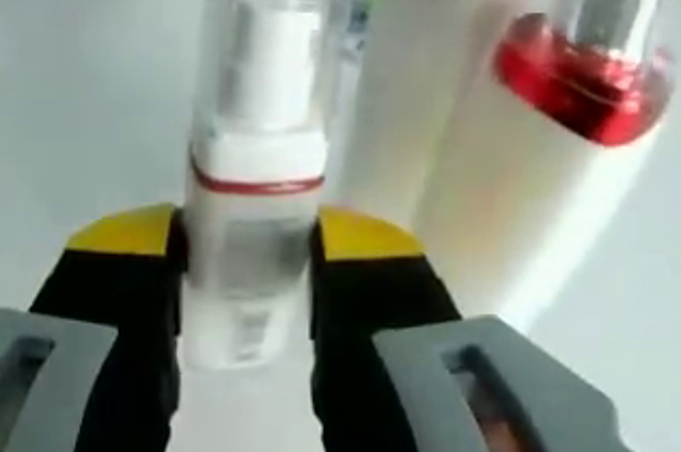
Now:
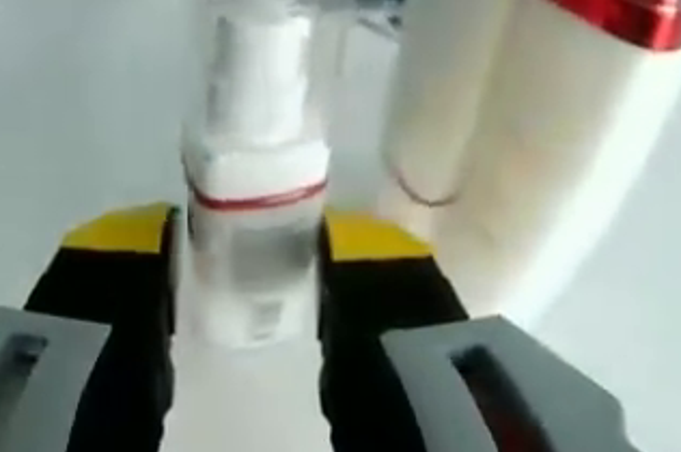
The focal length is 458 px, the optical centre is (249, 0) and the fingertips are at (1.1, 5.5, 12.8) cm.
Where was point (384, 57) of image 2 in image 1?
[351, 82]
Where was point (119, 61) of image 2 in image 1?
[102, 81]
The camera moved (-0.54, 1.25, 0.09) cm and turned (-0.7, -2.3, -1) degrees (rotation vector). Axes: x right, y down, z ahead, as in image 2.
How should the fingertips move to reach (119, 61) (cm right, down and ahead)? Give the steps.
Match in image 1: (102, 81)
Lens distortion: too large to triangulate
Depth: about 28.4 cm
Right of the camera: about -8.3 cm
Down from the camera: about 3.9 cm
From the fingertips = (right, down, depth) - fingertips = (-8.3, 3.9, 28.4) - (1.1, 5.5, 12.8) = (-9.4, -1.6, 15.6) cm
Would the fingertips close on that exact spot? no
